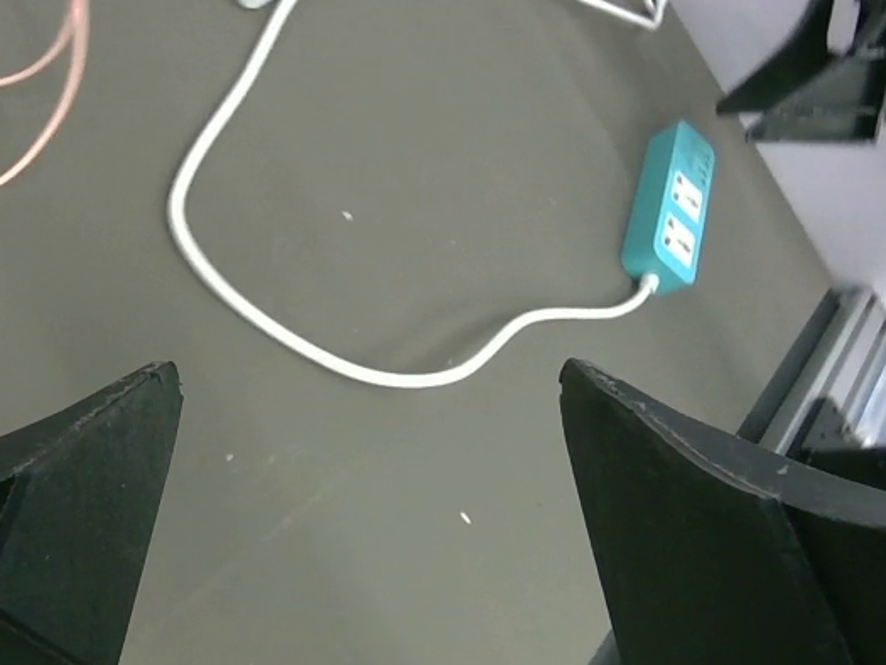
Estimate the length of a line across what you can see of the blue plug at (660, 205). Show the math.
Physical size ≈ 5.6 cm
Edges: (635, 199), (703, 216)
Apparent size = sqrt((703 - 635)^2 + (216 - 199)^2) = 70 px
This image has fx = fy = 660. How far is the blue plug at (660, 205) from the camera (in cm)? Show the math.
Distance from the camera = focal length * physical size / apparent size = 660 * 5.6 / 70 = 52.8 cm
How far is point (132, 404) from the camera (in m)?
0.121
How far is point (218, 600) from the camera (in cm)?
29.3
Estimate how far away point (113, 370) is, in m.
0.298
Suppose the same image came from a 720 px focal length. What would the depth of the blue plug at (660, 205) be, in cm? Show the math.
Distance from the camera = focal length * physical size / apparent size = 720 * 5.6 / 70 = 57.6 cm
